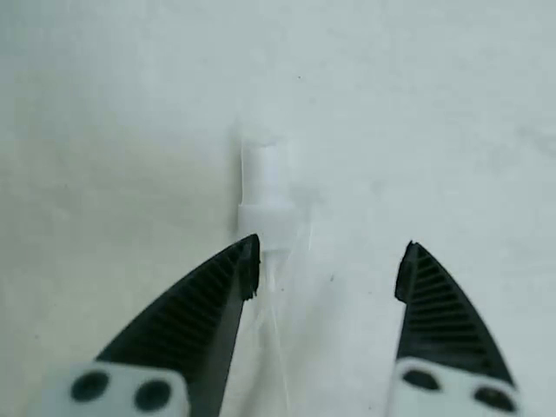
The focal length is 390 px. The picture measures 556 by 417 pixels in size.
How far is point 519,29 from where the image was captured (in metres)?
0.159

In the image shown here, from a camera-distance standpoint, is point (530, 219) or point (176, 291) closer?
point (176, 291)

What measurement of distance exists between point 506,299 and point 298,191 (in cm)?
10.1

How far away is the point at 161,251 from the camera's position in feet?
0.518

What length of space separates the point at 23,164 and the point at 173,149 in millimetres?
57

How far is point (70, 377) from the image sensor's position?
76mm

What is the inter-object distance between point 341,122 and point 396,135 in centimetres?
2.3

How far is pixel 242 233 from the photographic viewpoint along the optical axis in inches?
6.26

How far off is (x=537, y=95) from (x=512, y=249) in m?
0.065

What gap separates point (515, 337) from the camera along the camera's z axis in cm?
17.0

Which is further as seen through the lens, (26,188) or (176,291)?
(26,188)

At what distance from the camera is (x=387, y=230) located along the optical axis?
162 millimetres

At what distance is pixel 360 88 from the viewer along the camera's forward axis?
0.157 meters

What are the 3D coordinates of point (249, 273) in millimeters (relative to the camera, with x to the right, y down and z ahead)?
(-12, 21, 125)

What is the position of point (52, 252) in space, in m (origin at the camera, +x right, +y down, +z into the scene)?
(-0.093, 0.017, 0.156)

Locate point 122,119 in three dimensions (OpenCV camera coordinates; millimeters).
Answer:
(-64, -35, 153)

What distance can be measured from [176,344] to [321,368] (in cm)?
9.2

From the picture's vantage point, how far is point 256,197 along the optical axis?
0.158 m

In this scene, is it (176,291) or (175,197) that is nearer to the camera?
(176,291)

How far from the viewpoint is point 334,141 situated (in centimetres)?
15.8
